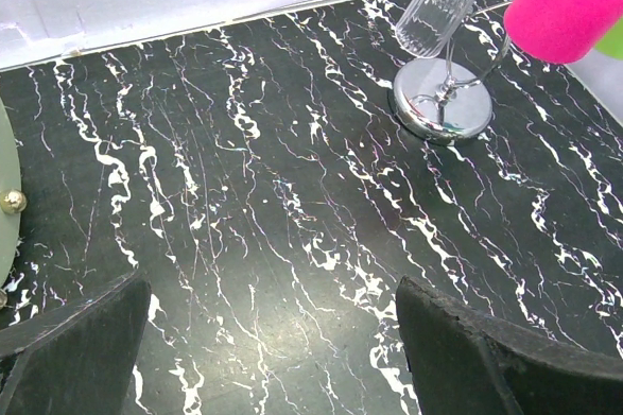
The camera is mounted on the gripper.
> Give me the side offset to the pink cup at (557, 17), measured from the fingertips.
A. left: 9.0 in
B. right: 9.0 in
B
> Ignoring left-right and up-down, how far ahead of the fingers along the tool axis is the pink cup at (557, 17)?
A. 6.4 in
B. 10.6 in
B
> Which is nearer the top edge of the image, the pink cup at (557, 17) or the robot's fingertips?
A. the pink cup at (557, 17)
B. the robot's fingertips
A
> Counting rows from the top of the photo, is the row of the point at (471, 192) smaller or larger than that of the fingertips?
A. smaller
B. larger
A
